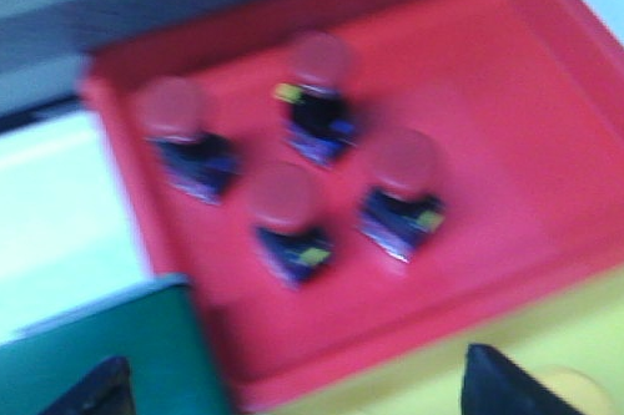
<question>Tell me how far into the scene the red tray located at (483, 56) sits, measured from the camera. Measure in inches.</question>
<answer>~17.0 inches</answer>
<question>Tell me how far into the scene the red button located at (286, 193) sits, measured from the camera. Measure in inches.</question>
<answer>~11.9 inches</answer>
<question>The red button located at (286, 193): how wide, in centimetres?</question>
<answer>~3.5 centimetres</answer>
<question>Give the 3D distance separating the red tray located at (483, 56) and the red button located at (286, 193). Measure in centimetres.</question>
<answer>~21.5 centimetres</answer>
